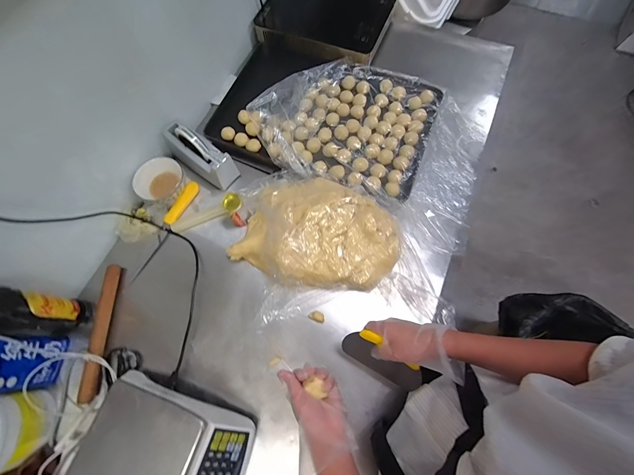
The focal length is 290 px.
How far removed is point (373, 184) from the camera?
74.0 centimetres

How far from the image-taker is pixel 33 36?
1.791 feet

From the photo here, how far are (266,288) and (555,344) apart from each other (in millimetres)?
532

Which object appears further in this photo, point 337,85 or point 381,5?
point 381,5

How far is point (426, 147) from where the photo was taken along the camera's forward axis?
0.797 meters

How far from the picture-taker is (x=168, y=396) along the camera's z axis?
22.38 inches

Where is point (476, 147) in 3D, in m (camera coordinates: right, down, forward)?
(0.452, -0.256, 0.816)

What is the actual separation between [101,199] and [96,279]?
207 mm

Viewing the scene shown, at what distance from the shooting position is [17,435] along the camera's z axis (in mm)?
556

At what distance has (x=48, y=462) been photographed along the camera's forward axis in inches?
22.65

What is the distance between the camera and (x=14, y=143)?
1.824 ft

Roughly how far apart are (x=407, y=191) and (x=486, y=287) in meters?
1.083

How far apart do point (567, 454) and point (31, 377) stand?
0.894 m

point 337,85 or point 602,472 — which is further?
point 337,85

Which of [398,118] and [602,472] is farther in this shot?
[398,118]

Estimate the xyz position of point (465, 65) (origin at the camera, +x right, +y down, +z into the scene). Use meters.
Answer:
(0.509, -0.589, 0.985)

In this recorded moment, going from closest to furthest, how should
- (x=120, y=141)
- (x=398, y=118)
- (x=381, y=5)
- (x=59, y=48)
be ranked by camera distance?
1. (x=59, y=48)
2. (x=120, y=141)
3. (x=398, y=118)
4. (x=381, y=5)

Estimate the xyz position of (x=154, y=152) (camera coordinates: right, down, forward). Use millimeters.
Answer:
(-462, -242, 818)

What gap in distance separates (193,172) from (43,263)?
429mm

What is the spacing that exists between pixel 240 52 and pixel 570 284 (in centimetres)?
186.2

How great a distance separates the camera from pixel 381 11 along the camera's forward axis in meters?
0.983

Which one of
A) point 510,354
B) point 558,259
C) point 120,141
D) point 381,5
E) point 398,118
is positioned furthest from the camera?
point 558,259

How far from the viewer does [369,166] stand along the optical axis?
78.3 centimetres
